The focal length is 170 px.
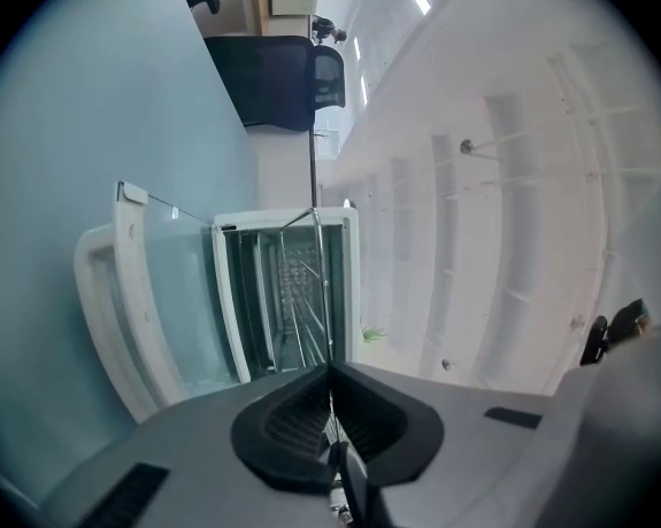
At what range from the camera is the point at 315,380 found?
0.083 meters

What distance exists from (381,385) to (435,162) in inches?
150.45

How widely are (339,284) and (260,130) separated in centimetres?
75.5

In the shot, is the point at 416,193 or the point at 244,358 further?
the point at 416,193

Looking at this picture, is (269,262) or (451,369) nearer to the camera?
(269,262)

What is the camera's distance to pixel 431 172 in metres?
2.868

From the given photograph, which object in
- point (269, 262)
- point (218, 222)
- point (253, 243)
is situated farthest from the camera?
point (269, 262)

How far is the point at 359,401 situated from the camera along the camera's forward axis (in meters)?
0.073

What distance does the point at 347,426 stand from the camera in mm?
80

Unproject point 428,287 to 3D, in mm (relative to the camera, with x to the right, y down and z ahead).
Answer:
(2043, 473, 3341)

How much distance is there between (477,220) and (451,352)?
2.377 meters

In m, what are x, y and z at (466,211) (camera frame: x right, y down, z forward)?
(2.165, -0.865, 2.346)

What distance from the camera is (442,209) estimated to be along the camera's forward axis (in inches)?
111.38

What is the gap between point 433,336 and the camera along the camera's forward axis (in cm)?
313.7

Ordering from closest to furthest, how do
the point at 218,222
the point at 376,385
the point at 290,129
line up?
1. the point at 376,385
2. the point at 218,222
3. the point at 290,129

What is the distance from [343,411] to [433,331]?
3.961 metres

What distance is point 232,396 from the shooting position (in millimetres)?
56

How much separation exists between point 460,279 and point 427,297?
92.1cm

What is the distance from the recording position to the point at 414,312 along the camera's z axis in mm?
3718

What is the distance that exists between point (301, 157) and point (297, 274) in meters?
0.519

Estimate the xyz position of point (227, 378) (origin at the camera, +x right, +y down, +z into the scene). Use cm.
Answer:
(-19.9, 21.8, 26.2)

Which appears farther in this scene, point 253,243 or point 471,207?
point 471,207

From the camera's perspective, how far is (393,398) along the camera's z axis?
5.8cm
